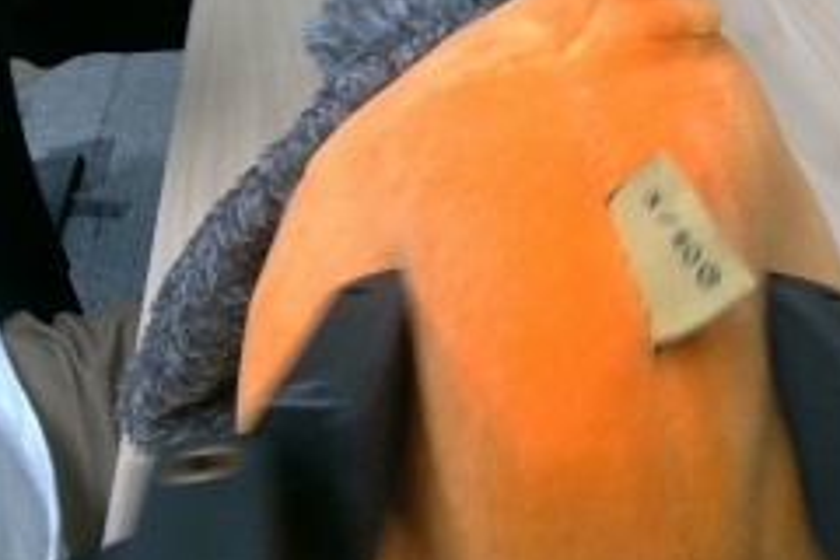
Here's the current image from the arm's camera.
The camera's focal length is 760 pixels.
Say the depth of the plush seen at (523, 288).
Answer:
Roughly 8.7 cm from the viewpoint.
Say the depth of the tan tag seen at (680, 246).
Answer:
Roughly 8.6 cm from the viewpoint.
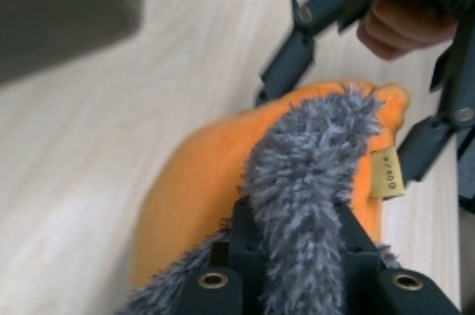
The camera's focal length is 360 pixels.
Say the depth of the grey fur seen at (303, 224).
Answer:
Roughly 7.8 cm from the viewpoint.
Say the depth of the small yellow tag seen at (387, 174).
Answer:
Roughly 12.7 cm from the viewpoint.
